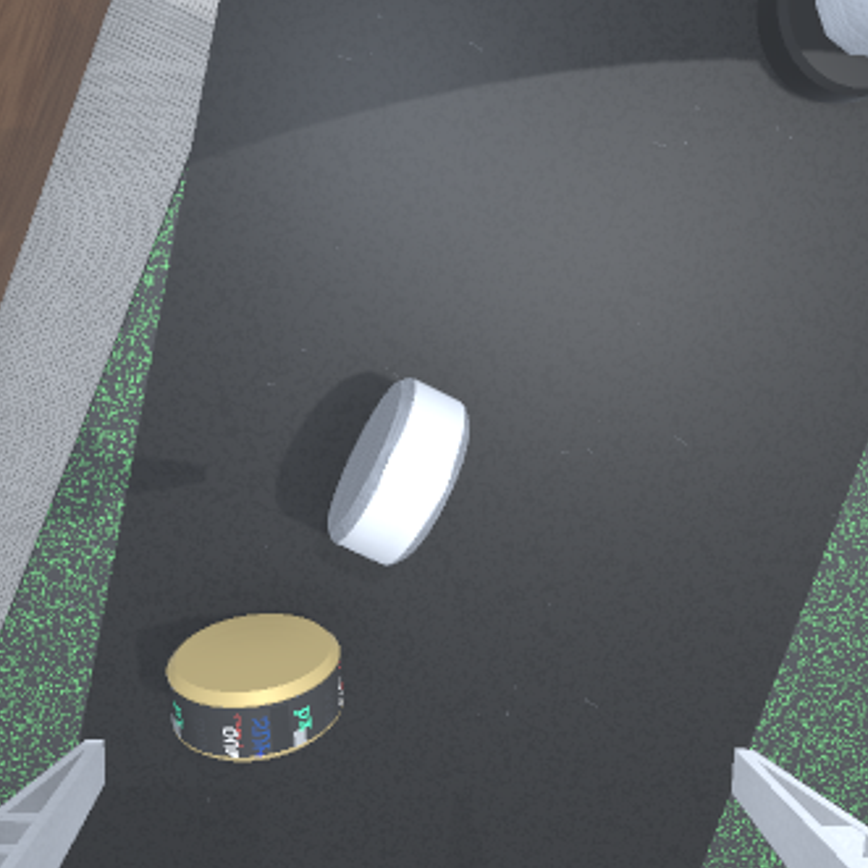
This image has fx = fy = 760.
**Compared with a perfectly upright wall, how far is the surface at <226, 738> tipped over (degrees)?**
76

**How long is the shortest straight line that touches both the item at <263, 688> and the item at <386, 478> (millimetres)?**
51

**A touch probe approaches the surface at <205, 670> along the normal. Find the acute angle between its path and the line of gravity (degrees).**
90

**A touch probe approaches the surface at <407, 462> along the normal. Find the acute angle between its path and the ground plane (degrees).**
71

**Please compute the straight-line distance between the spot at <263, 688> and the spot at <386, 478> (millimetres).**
113

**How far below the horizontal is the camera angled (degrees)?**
75

